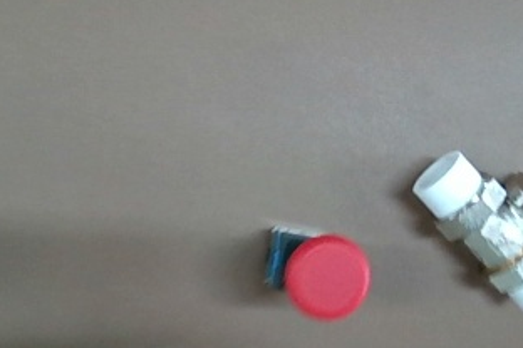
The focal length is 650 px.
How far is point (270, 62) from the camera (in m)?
0.355
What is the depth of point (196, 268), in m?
0.353
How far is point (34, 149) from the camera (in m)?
0.337
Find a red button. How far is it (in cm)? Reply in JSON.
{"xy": [326, 278], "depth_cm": 28.7}
